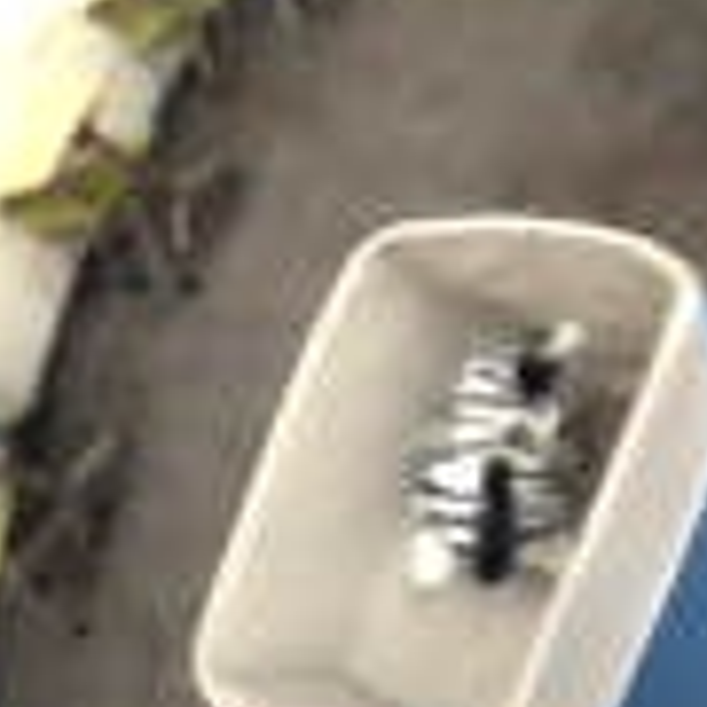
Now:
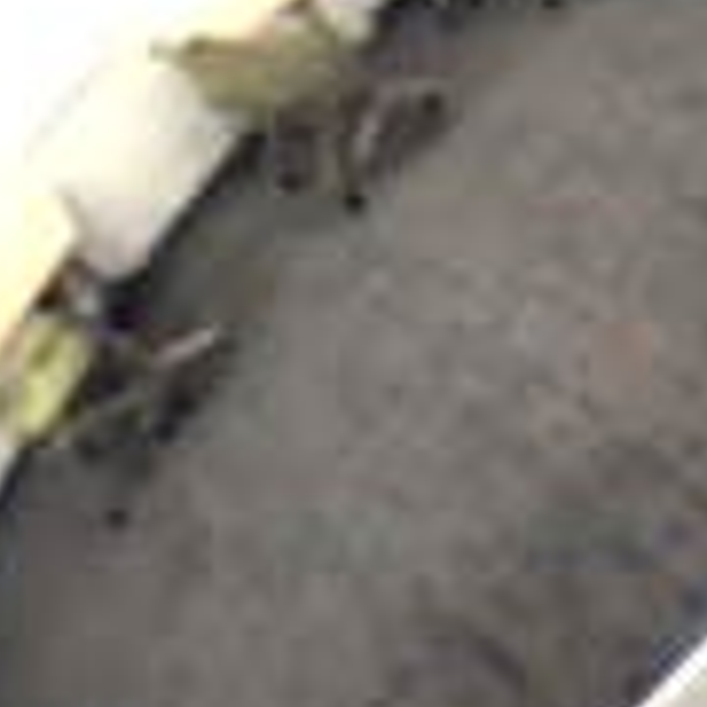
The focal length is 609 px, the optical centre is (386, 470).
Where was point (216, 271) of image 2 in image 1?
[95, 385]
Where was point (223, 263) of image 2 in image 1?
[99, 376]
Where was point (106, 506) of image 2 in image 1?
[69, 624]
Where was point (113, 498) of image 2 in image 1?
[73, 615]
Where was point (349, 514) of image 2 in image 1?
hidden
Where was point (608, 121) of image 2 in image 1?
[379, 135]
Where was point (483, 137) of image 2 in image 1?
[280, 189]
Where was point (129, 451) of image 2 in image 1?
[73, 568]
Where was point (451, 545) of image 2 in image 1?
hidden
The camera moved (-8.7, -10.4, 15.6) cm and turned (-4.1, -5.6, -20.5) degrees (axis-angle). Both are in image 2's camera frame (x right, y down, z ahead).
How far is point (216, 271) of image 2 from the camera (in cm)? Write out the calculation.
In image 1: (95, 385)
Lens distortion: too large to triangulate
Depth: about 231.8 cm
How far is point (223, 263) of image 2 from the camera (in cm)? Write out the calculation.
In image 1: (99, 376)
Lens distortion: too large to triangulate
Depth: about 230.8 cm
